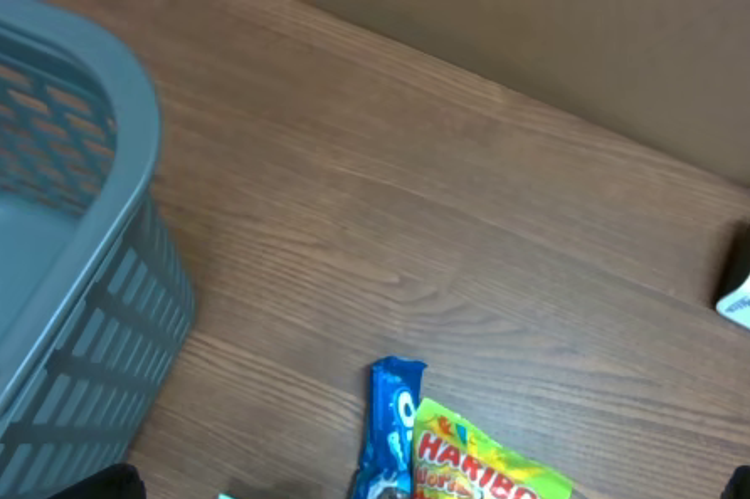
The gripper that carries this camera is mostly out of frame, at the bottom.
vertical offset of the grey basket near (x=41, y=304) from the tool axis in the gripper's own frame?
Move 1.0 inches down.
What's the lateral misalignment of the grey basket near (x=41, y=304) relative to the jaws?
About 6.1 inches left, I think.
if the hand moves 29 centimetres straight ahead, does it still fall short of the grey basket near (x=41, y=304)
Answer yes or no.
No.
